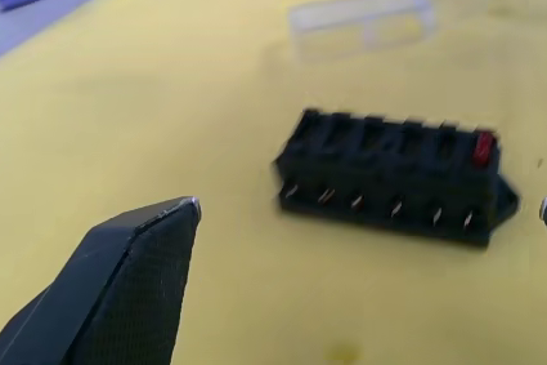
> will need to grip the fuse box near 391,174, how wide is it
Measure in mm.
Roughly 49 mm.
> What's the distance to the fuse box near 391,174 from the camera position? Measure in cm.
Roughly 20.4 cm.
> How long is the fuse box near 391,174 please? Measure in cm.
Roughly 10.3 cm.
